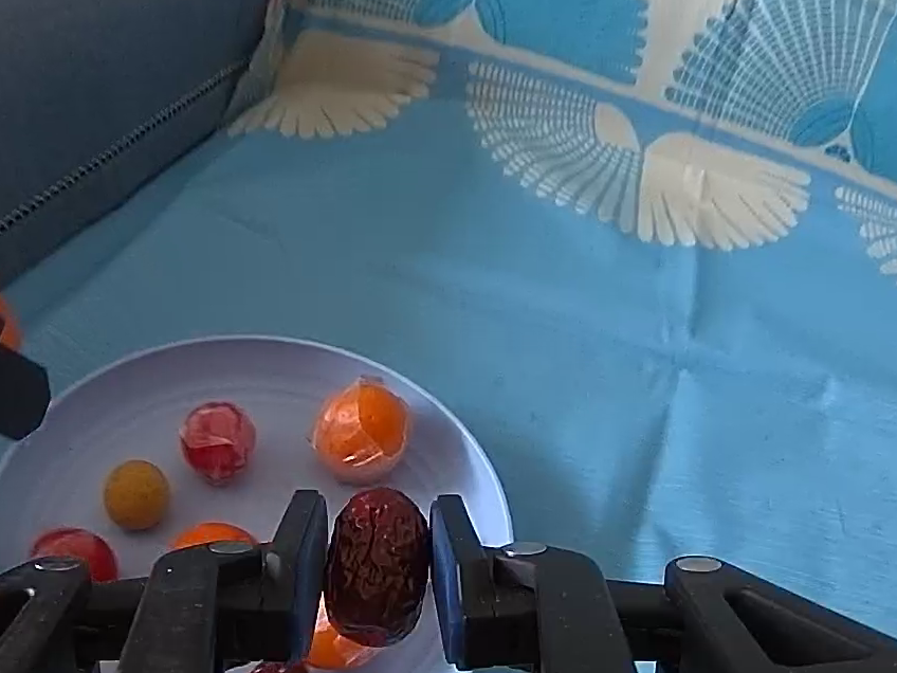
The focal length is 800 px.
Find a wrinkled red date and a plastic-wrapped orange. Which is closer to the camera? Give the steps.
Wrinkled red date: at (383, 546), depth ~ 12.2 cm
Plastic-wrapped orange: at (360, 437), depth ~ 30.4 cm
Comparison: 12.2 < 30.4
Closer: wrinkled red date
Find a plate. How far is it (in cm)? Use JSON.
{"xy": [130, 408], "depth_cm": 32.7}
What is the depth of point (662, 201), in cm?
51.2
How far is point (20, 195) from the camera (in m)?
0.398
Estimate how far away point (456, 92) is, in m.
0.600
